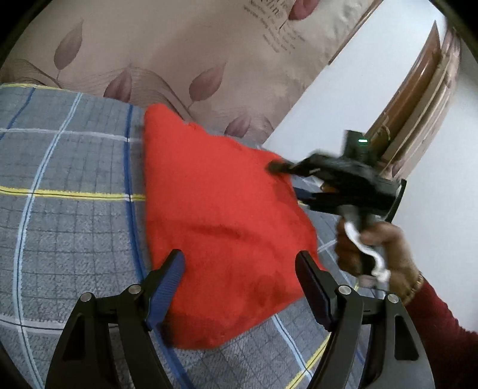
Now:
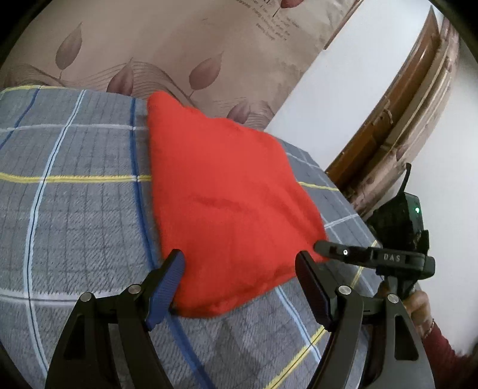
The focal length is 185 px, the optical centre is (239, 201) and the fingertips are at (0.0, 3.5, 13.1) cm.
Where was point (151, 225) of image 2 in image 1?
[144, 251]
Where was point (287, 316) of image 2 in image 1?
[283, 344]
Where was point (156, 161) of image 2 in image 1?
[151, 178]
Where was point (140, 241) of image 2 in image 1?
[133, 269]
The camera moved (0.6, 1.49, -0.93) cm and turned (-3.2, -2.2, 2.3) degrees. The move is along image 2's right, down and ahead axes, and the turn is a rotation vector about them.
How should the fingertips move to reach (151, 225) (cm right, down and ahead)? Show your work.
Match in image 1: (144, 251)
Lens distortion: too large to triangulate
Depth by eye: about 14.1 cm
Right of the camera: about -7.3 cm
Down from the camera: about 1.9 cm
From the fingertips = (right, down, depth) - fingertips = (-7.3, 1.9, 14.1) - (0.0, 3.5, 13.1) = (-7.3, -1.6, 1.0) cm
Is that point where the fingertips would close? no
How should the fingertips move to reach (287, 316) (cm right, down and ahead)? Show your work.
Match in image 1: (283, 344)
Lens distortion: too large to triangulate
Depth by eye: about 14.1 cm
Right of the camera: about 4.4 cm
Down from the camera: about 10.4 cm
From the fingertips = (right, down, depth) - fingertips = (4.4, 10.4, 14.1) - (0.0, 3.5, 13.1) = (4.4, 6.9, 1.0) cm
Is that point where the fingertips would close? no
